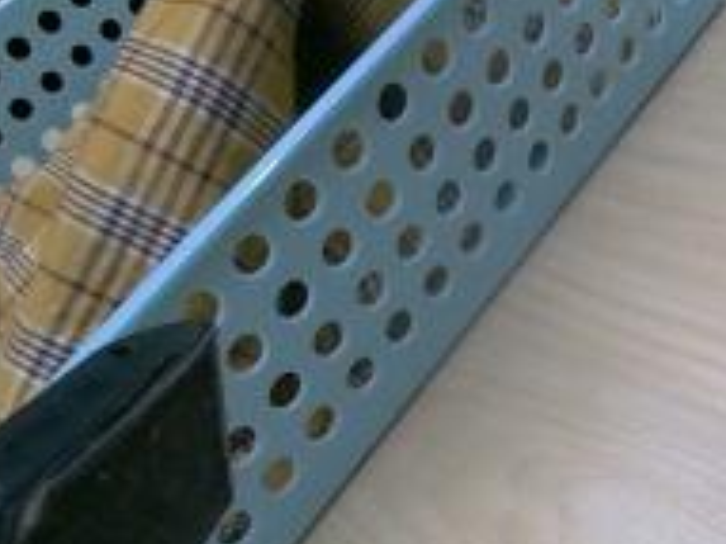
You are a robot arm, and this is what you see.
the spot at pixel (705, 211) camera distance: 209 millimeters
camera distance difference the spot at pixel (564, 485) vs the spot at pixel (180, 344): 89 millimeters
the spot at pixel (355, 279) camera range: 191 millimeters
camera-to-spot at pixel (309, 199) distance: 179 millimeters
lens-to-spot at pixel (522, 450) distance: 193 millimeters
distance the spot at pixel (522, 450) to the spot at pixel (385, 268): 54 millimeters
range to the spot at pixel (385, 268): 196 millimeters
